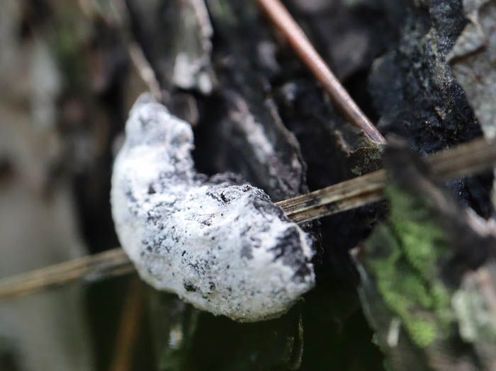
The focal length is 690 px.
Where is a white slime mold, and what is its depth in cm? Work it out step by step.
Location: (202, 226)
Opposite edges: (123, 146), (287, 309)
Apparent span = √((287 − 123)² + (309 − 146)²) = 231 px
Physical span ≈ 1.5 cm
Depth = focal length × physical span / apparent span = 690 × 1.5 / 231 = 4.5 cm
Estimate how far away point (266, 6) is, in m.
0.058
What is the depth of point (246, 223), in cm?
4.2
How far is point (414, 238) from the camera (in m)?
0.038
